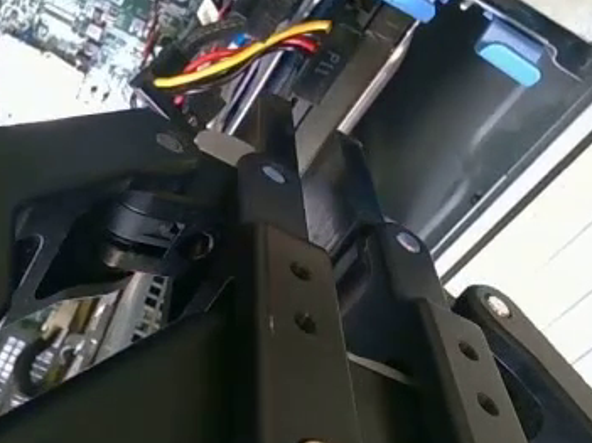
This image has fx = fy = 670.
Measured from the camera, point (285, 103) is 14.9 cm away.
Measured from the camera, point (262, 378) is 7.2 cm away.
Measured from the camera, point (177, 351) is 8.0 cm away.
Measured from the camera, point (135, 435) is 6.8 cm away.
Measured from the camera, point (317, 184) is 14.7 cm away.
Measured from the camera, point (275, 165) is 11.9 cm away.
